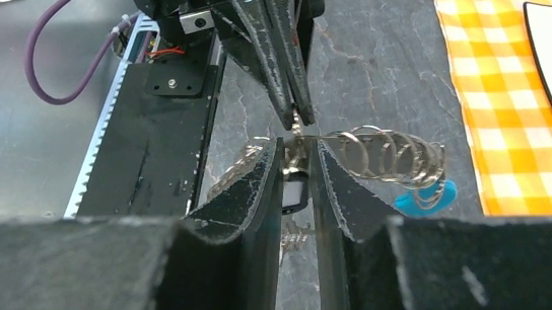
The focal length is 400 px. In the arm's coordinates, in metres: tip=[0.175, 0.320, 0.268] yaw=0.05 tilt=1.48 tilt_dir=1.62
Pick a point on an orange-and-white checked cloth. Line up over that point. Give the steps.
Orange-and-white checked cloth: at (531, 173)
Where the gripper would land: (297, 151)
Gap right in the picture ≈ 0.229 m
Gap up in the picture ≈ 0.094 m (measured in the arm's xy plane; from this camera angle, the point appears below the landing spot)
Picture right, in the arm's axes = (cos(yaw), sin(yaw)) = (cos(0.05), sin(0.05)) = (0.999, 0.050)
Picture up, in the arm's axes = (-sin(yaw), cos(yaw)) = (-0.050, 0.999)
Move = gap right × picture right + gap up × picture up = 0.229 × (0.999, 0.050) + 0.094 × (-0.050, 0.999) = (0.224, 0.105) m
New position = tip + move = (0.175, 0.320) + (0.224, 0.105) = (0.399, 0.425) m
Length of the move = √(0.224² + 0.105²) = 0.247 m
Lined up before moving (within 0.02 m)? 0.247 ≥ 0.02, so no
